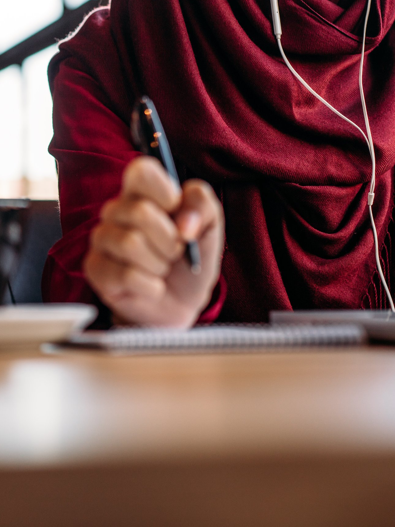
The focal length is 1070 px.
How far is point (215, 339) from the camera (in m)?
0.736
